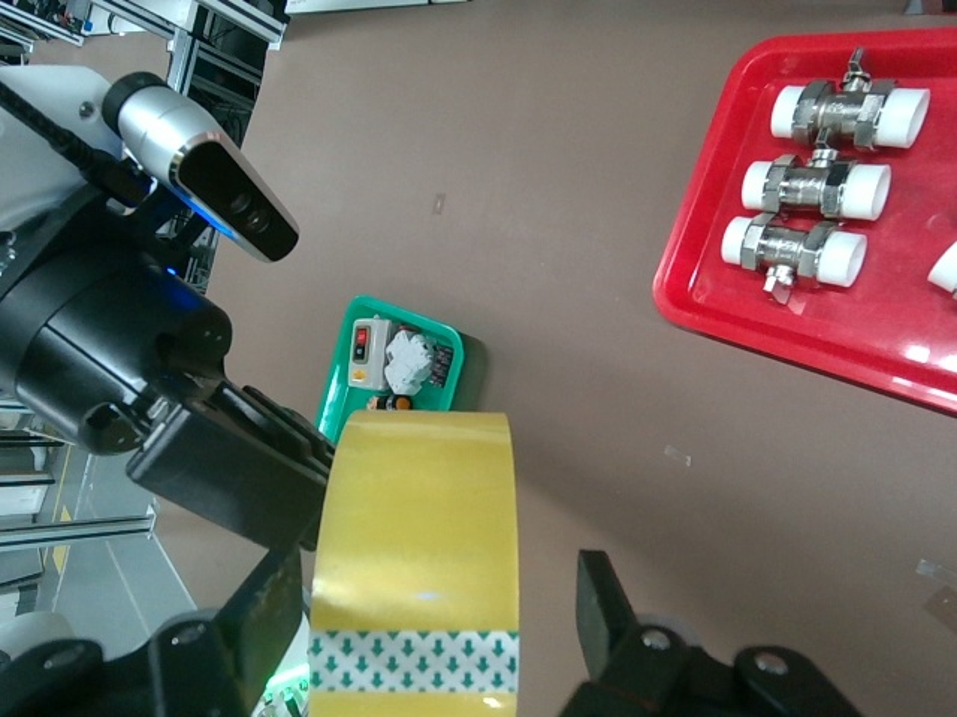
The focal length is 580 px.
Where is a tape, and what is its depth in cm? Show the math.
Pixel: (416, 556)
Endpoints: (316, 564), (516, 564)
Size in the image = 516 - 316 = 200 px
Physical size ≈ 5.7 cm
Distance from the camera = focal length · physical size / size in the image = 580 · 5.7 / 200 = 16.5 cm
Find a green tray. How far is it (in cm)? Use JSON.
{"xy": [344, 399], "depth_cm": 90.6}
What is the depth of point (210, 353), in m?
0.29
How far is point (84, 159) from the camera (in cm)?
23.0
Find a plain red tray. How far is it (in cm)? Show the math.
Pixel: (882, 335)
Endpoints: (805, 36), (805, 365)
Size in the image = 365 - 36 = 329 px
Physical size ≈ 28.1 cm
Distance from the camera = focal length · physical size / size in the image = 580 · 28.1 / 329 = 49.5 cm
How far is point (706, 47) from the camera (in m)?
0.58
